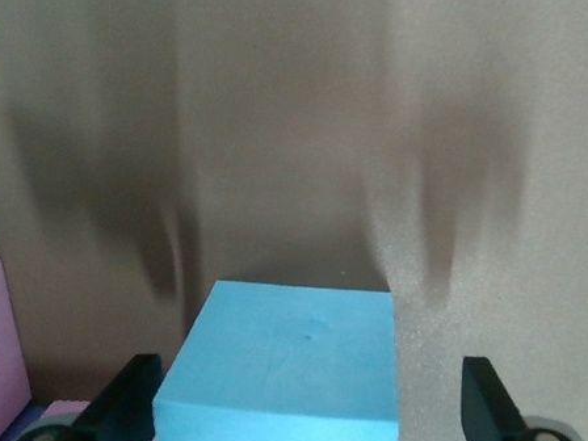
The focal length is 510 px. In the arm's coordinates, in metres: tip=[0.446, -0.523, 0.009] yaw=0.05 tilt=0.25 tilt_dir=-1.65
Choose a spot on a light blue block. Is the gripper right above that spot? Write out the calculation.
Light blue block: pixel (277, 400)
Where the gripper would land: (312, 385)
Error right in the picture ≈ -0.004 m
Error up in the picture ≈ 0.026 m, ignoring height (the point only appears below the landing spot because of the viewpoint)
Picture right, in the arm's axes = (cos(yaw), sin(yaw)) = (cos(0.05), sin(0.05)) = (0.999, 0.050)
Picture up, in the arm's axes = (-sin(yaw), cos(yaw)) = (-0.050, 0.999)
Move = error right × picture right + error up × picture up = -0.004 × (0.999, 0.050) + 0.026 × (-0.050, 0.999) = (-0.005, 0.026) m
New position = tip + move = (0.446, -0.523) + (-0.005, 0.026) = (0.441, -0.497) m
Distance to move = √((-0.005)² + 0.026²) = 0.026 m
Lined up (within 0.02 m)? 0.026 ≥ 0.02, so no
